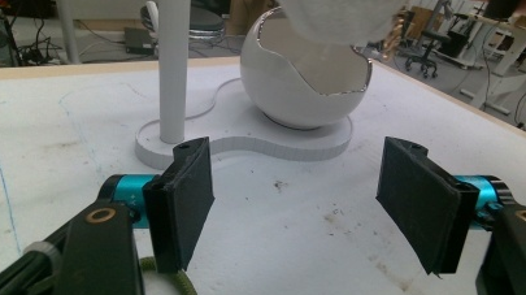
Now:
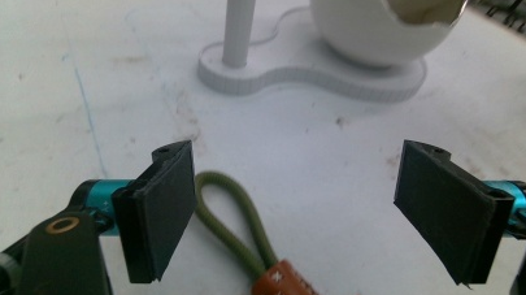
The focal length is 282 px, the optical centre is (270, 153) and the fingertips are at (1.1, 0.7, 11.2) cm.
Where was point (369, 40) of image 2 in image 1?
[295, 108]
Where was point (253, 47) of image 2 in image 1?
[191, 120]
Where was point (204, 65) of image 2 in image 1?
[141, 144]
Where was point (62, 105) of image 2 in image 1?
out of view
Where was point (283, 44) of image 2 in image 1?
[220, 115]
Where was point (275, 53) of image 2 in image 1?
[213, 125]
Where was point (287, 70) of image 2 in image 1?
[225, 140]
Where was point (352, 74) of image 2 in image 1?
[286, 138]
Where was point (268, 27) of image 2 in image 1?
[205, 100]
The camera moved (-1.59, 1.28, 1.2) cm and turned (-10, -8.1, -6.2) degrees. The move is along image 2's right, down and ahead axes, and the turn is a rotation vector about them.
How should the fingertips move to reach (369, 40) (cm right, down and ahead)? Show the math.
In image 1: (295, 108)
Lens distortion: small
Corrected for the turn = (295, 108) rotated by (10, 8.1, 6.2) degrees = (346, 59)
Parallax in x = 346 - 369 = -23 px
Pixels from centre = 346 - 270 = 76 px
Depth = (focal length * move right - pixels from centre * move ahead) / parallax = (282 * (-1.59) - 76 * 1.2) / (-23) = (-448.38 - 91.2) / (-23) = -539.58 / (-23) = 23.5 cm
Right of the camera = (x - centre x) * depth / focal length = (369 - 270) * 23.5 / 282 = 8.2 cm
Down from the camera = (y - centre y) * depth / focal length = (40 - 153) * 23.5 / 282 = -9.4 cm
Offset = (right, down, depth) - fingertips = (8.2, -9.4, 23.5) - (1.1, 0.7, 11.2) = (7.1, -10.1, 12.3) cm
Between the fingers? no
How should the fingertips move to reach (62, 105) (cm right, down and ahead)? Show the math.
In image 1: out of view, so can't triangulate
Depth by eye ≈ 17.9 cm
Right of the camera = (x - centre x) * depth / focal length = (62 - 270) * 17.9 / 282 = -13.2 cm
Down from the camera = (y - centre y) * depth / focal length = (105 - 153) * 17.9 / 282 = -3.0 cm
Offset = (right, down, depth) - fingertips = (-13.2, -3.0, 17.9) - (1.1, 0.7, 11.2) = (-14.3, -3.7, 6.7) cm
Between the fingers? no
